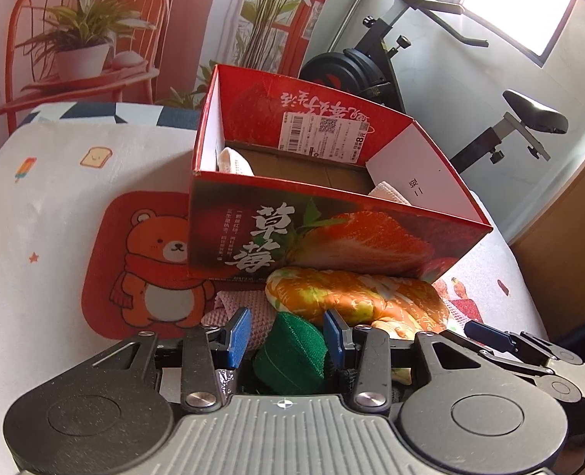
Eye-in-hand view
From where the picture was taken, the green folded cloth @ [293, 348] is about 17 centimetres away.
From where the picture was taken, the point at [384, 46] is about 88 centimetres away.
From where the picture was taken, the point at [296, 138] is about 40 centimetres away.
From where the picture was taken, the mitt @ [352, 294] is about 22 centimetres away.
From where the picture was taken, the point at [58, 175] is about 27 centimetres away.
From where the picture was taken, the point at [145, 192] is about 31 centimetres away.
